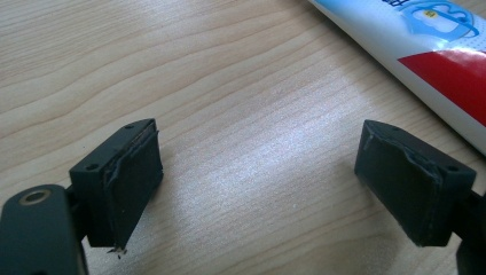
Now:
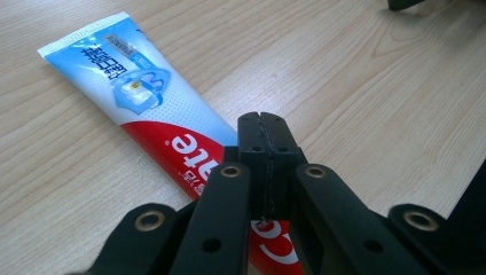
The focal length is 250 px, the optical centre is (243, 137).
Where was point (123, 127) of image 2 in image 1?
[408, 60]
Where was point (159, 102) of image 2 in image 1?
[475, 32]
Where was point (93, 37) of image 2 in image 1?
out of view
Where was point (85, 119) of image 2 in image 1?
[329, 55]
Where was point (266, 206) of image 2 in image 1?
moved
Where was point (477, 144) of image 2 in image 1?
out of view
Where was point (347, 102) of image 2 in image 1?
out of view
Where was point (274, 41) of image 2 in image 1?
out of view
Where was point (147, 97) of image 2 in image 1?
[454, 26]
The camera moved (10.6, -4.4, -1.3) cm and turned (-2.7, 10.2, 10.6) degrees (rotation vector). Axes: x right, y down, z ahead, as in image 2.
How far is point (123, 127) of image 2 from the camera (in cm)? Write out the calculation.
In image 1: (408, 60)
Lens distortion: small
Without the rotation = (408, 60) rotated by (2.7, -10.2, -10.6) degrees = (337, 31)
Parallax in x = 337 - 123 = 214 px
Pixels from centre = 337 - 243 = 94 px
Depth = (focal length * move right - pixels from centre * move ahead) / parallax = (250 * 10.6 - 94 * (-1.3)) / 214 = (2650 - (-122.2)) / 214 = 2772.2 / 214 = 13.0 cm
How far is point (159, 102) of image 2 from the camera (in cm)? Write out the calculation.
In image 1: (475, 32)
Lens distortion: small
Without the rotation = (475, 32) rotated by (2.7, -10.2, -10.6) degrees = (387, -1)
Parallax in x = 387 - 159 = 228 px
Pixels from centre = 387 - 243 = 144 px
Depth = (focal length * move right - pixels from centre * move ahead) / parallax = (250 * 10.6 - 144 * (-1.3)) / 228 = (2650 - (-187.2)) / 228 = 2837.2 / 228 = 12.4 cm
